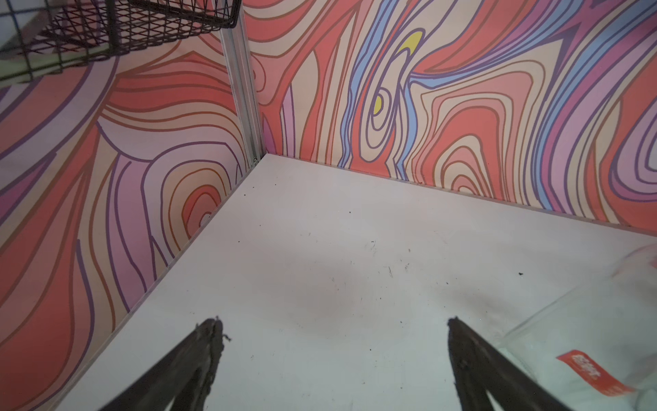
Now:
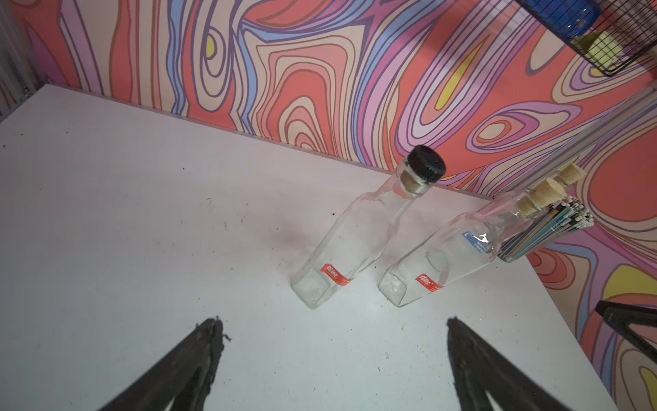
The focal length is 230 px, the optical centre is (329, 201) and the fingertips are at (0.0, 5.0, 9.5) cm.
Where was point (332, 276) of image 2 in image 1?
[585, 374]
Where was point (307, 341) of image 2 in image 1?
out of view
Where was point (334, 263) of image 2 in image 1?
[589, 354]
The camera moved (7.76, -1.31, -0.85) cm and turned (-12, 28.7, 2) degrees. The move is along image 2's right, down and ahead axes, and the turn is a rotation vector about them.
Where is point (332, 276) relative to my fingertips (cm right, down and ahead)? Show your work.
In image 1: (585, 374)
Lens distortion: small
Corrected for the turn = (585, 374) rotated by (12, -28.7, -2) degrees = (401, 268)
Shift in x = 401 - 332 = 69 px
Pixels from centre = 401 - 329 = 72 px
Depth = (focal length * move right - pixels from centre * move ahead) / shift = (230 * 7.76 - 72 * (-0.85)) / 69 = (1784.8 - (-61.2)) / 69 = 1846 / 69 = 26.8 cm
Right of the camera ~ 0.3 cm
Down from the camera ~ 8.2 cm
Offset = (right, down, depth) - fingertips = (0.3, 8.2, 26.8) - (0.0, 5.0, 9.5) = (0.3, 3.2, 17.3) cm
Would closing now pinch that exact spot? no
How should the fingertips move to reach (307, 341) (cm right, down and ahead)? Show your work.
In image 1: out of view, so can't triangulate
Estimated depth ~ 31.5 cm
Right of the camera ~ -3.0 cm
Down from the camera ~ 17.9 cm
Offset = (right, down, depth) - fingertips = (-3.0, 17.9, 31.5) - (0.0, 5.0, 9.5) = (-3.0, 12.9, 22.0) cm
Would closing now pinch that exact spot? no
